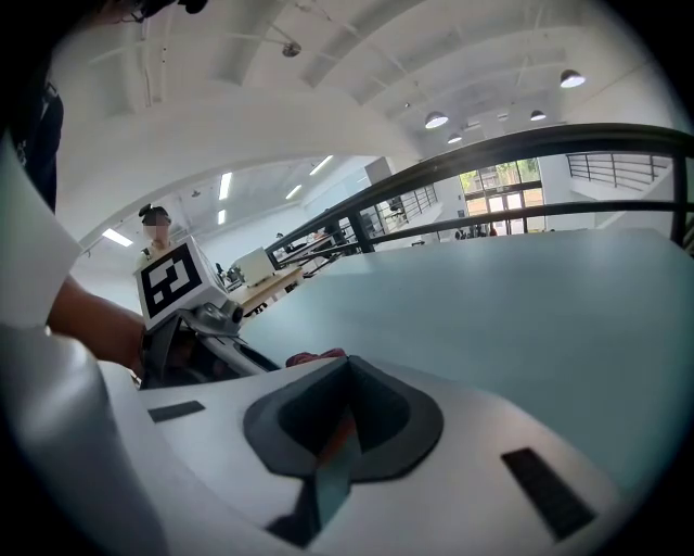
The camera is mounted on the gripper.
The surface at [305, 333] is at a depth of 339 millimeters.
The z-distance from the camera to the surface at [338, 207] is 827 millimeters.
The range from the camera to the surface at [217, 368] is 96 millimeters.
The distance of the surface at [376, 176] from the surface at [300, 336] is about 5675 millimeters.
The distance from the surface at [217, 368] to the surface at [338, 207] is 853 millimeters.
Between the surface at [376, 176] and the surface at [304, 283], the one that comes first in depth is the surface at [304, 283].
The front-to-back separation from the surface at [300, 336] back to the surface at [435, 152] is 4467 millimeters.
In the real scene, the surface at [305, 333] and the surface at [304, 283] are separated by 376 millimeters, point to point.
